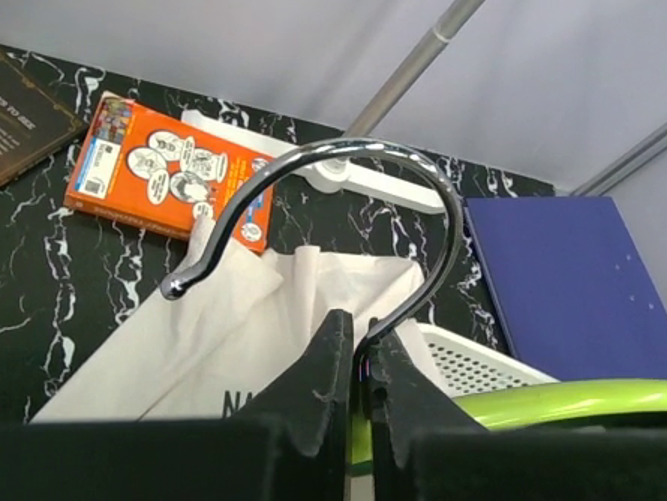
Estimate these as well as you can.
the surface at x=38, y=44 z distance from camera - 0.646 m
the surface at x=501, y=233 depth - 0.843 m
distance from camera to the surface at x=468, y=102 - 0.814 m
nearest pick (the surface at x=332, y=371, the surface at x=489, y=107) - The surface at x=332, y=371
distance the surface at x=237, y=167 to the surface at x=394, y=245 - 0.228 m
